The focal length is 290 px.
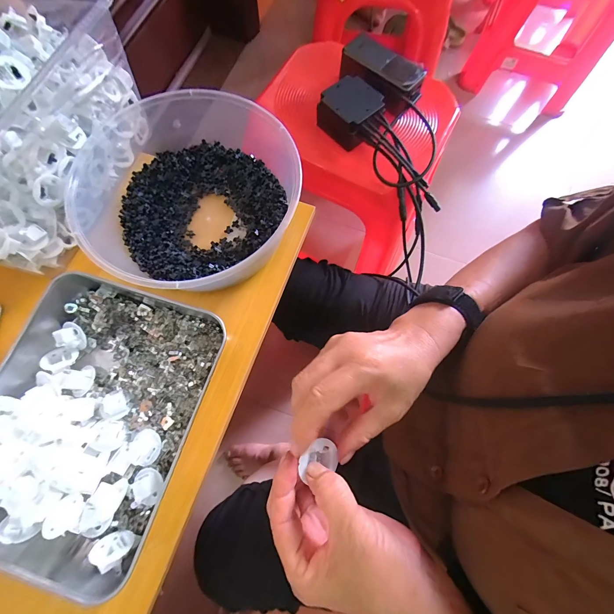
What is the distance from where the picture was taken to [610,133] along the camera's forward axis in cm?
119.2

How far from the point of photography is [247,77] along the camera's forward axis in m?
1.439

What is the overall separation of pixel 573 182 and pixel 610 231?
160.8cm

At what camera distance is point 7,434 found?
276 mm

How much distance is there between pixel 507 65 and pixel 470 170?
34.5cm

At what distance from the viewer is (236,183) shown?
1.266 ft

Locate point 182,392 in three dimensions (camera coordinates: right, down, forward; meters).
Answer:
(-0.132, 0.090, 0.310)

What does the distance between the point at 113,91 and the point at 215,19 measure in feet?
4.221

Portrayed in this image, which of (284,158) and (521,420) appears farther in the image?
(284,158)

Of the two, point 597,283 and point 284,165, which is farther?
point 284,165

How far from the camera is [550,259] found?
0.843ft

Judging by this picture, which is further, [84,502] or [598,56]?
[598,56]

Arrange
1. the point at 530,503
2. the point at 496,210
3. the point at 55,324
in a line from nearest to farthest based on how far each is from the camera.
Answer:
the point at 530,503, the point at 55,324, the point at 496,210

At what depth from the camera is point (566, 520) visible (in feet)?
0.483

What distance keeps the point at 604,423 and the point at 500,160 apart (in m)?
1.417

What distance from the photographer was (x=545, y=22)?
3.733 feet

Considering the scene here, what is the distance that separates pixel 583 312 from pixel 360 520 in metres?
0.184

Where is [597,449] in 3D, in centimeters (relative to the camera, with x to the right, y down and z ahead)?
(15.1, 7.4, 15.2)

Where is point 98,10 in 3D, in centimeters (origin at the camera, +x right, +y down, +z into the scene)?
(-20.3, -29.0, 28.6)

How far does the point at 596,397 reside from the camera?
6.00 inches

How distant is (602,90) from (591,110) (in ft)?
0.229

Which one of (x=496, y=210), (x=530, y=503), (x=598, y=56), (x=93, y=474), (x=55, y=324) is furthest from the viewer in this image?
(x=496, y=210)

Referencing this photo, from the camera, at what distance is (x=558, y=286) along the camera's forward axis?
20.9 centimetres
